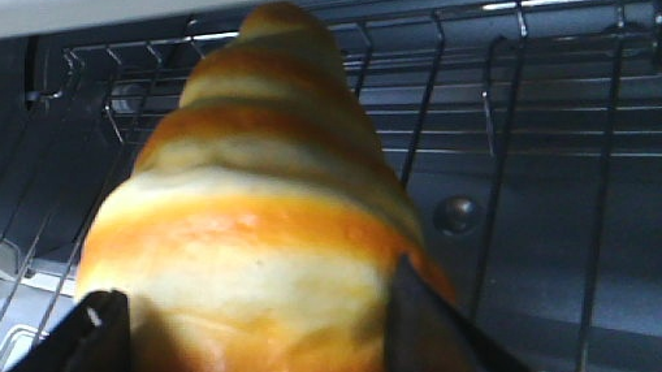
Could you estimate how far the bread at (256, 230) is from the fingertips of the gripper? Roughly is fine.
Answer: Approximately 1 inch.
